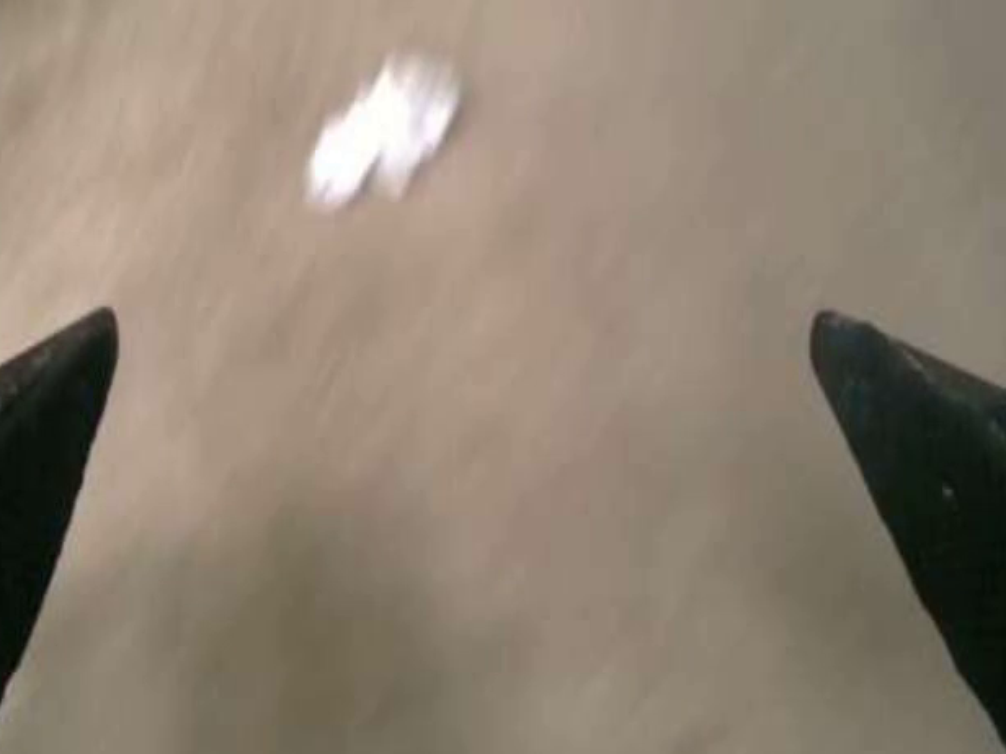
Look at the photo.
Let me know whether the white tissue wad at x=384, y=128 exceeds 3 cm in width. (yes/no)
Answer:
Yes
Estimate the distance from the camera to the white tissue wad at x=384, y=128. (in centimetres) Digits only.
Answer:
62.0
